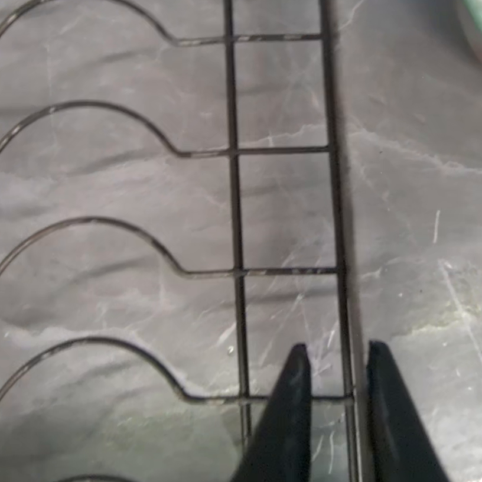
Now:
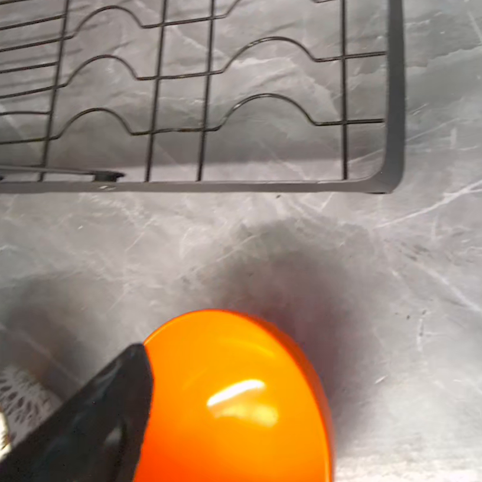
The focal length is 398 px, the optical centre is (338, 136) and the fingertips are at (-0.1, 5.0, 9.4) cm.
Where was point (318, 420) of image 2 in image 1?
out of view
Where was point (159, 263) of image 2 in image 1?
out of view
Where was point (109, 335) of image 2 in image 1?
out of view
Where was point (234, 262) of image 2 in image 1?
out of view
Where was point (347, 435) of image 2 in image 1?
out of view
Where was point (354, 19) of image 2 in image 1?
[256, 278]
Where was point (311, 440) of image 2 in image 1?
out of view
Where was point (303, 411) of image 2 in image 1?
out of view
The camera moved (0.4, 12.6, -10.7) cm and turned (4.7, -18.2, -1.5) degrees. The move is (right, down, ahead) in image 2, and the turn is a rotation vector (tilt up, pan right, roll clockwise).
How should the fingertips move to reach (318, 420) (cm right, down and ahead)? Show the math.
In image 1: out of view, so can't triangulate
Estimated depth ≈ 16.6 cm
Right of the camera ≈ -0.8 cm
Down from the camera ≈ 11.1 cm
From the fingertips = (right, down, depth) − fingertips = (-0.8, 11.1, 16.6) − (-0.1, 5.0, 9.4) = (-0.7, 6.1, 7.2) cm
If I closed now, would that point be between the fingertips? no
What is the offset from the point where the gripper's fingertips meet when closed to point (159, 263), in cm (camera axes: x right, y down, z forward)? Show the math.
In image 1: out of view, so can't triangulate
Estimated depth ≈ 26.2 cm
Right of the camera ≈ -11.8 cm
Down from the camera ≈ 7.8 cm
From the fingertips = (right, down, depth) − fingertips = (-11.8, 7.8, 26.2) − (-0.1, 5.0, 9.4) = (-11.7, 2.8, 16.8) cm
If I closed now, would that point be between the fingertips? no
